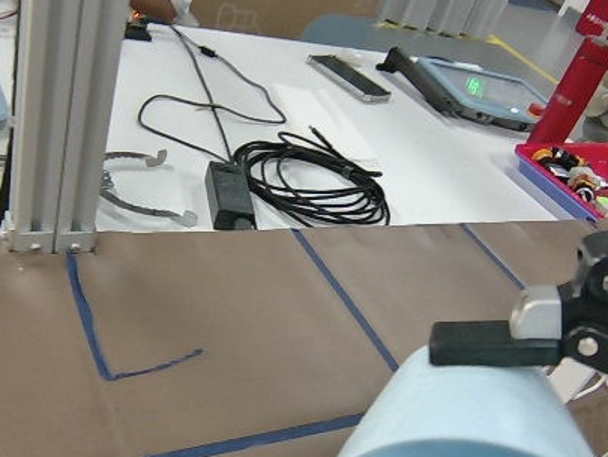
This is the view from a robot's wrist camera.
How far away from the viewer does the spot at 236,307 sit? 0.596 m
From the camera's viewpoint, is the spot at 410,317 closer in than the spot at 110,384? no
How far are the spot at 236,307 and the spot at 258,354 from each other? 0.055 m
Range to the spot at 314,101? 1.191 m
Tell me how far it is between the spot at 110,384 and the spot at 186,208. 0.361 m
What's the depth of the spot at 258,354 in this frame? 0.559 m
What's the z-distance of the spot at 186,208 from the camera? 0.824 m
